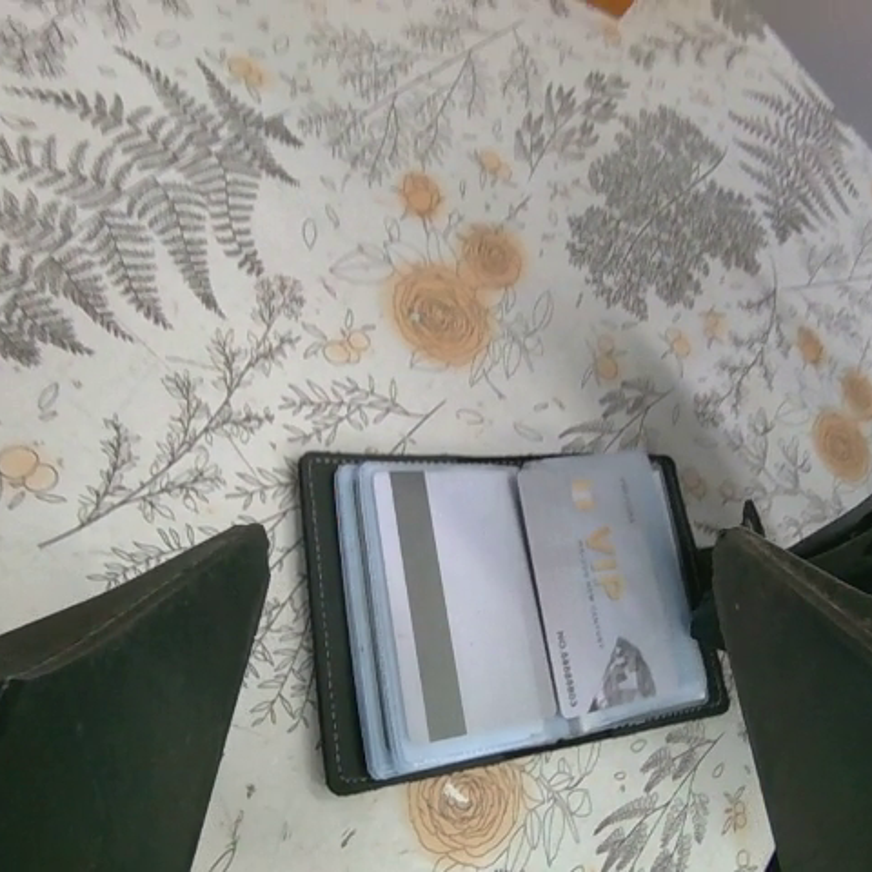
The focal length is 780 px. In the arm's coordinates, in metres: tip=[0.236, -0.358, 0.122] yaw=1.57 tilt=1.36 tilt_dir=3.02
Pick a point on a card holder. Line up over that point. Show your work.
Card holder: at (347, 772)
Going straight down, the gripper lands at: (331, 645)
Error right in the picture: about 0.009 m
Error up in the picture: about -0.035 m
Picture right, in the arm's axes = (cos(yaw), sin(yaw)) = (cos(1.57), sin(1.57)) = (0.001, 1.000)
Picture up, in the arm's axes = (-sin(yaw), cos(yaw)) = (-1.000, 0.001)
Move = error right * picture right + error up * picture up = 0.009 * (0.001, 1.000) + (-0.035) * (-1.000, 0.001) = (0.035, 0.009) m
Goal = tip + move = (0.236, -0.358) + (0.035, 0.009) = (0.271, -0.349) m
Distance to move = sqrt(0.035^2 + 0.009^2) = 0.036 m
Lined up already (within 0.02 m)? 0.036 >= 0.02, so no
